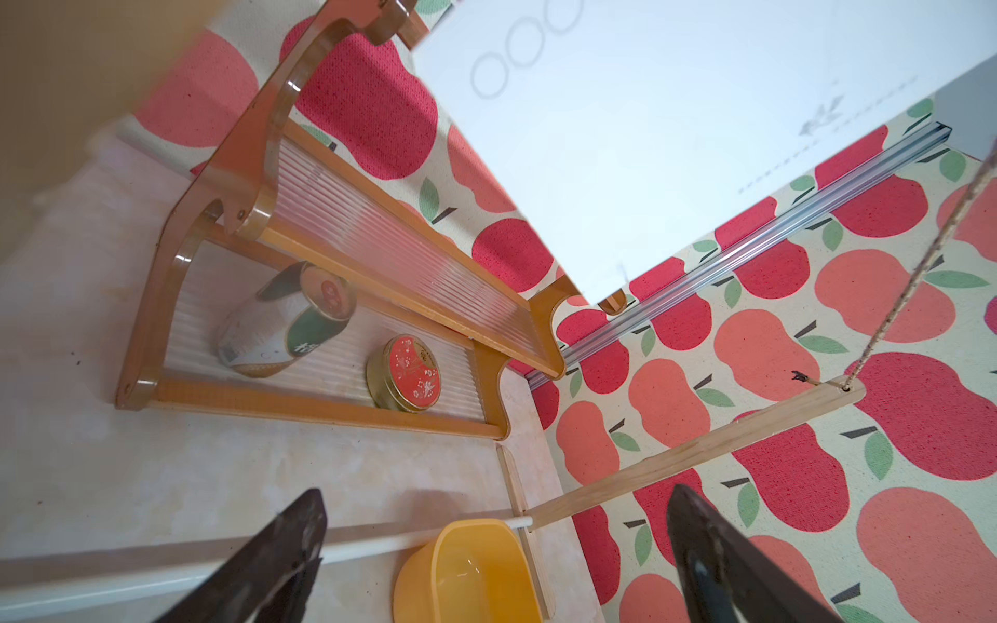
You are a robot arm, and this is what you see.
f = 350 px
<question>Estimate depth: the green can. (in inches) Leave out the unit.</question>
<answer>10.4</answer>
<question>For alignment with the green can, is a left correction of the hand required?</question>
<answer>Yes.</answer>
